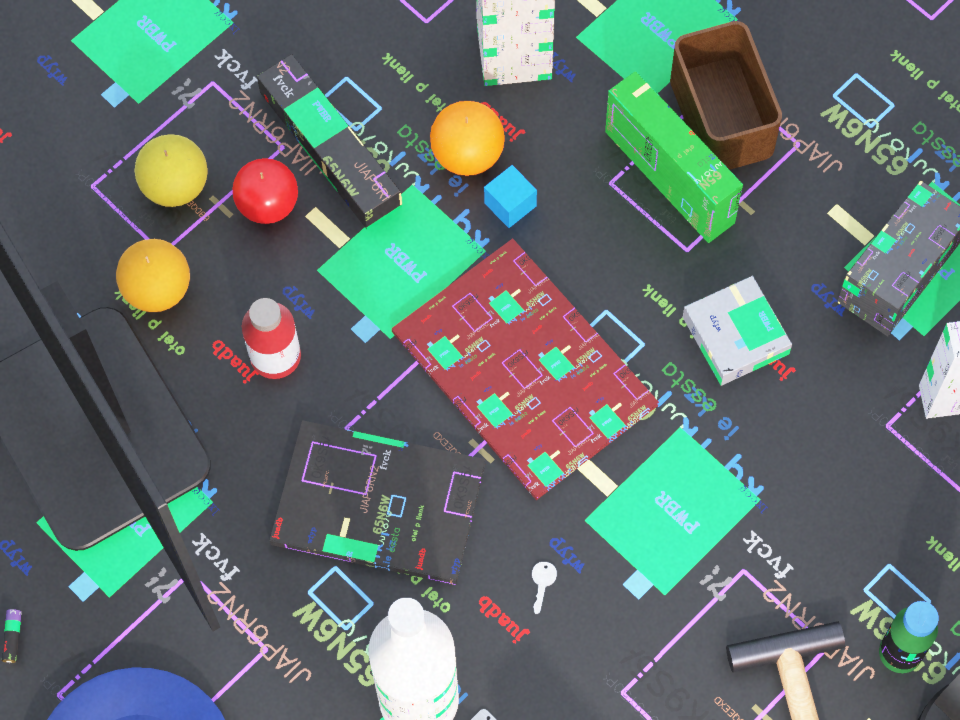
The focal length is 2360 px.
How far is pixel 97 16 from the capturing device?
2.54m

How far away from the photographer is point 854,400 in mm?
2367

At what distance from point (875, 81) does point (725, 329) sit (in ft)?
1.12

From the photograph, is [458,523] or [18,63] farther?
[18,63]

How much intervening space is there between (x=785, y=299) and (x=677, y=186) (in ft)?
0.52

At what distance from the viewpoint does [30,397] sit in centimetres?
236.7

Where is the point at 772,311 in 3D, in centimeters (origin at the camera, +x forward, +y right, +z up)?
(237.2, 29.4, 4.9)

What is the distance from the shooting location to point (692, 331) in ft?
7.83

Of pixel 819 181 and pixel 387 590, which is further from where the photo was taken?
pixel 819 181

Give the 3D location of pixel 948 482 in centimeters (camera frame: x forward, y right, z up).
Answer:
(233.3, 46.3, -12.1)

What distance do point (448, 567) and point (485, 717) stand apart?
150 mm

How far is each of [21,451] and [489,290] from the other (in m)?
0.50

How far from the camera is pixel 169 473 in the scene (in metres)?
2.34

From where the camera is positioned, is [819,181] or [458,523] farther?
[819,181]

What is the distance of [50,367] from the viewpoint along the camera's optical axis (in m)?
2.38

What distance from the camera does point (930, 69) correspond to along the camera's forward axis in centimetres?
250.4

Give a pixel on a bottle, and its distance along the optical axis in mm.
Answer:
(414,664), 2045 mm

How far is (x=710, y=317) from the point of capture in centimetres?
237.0
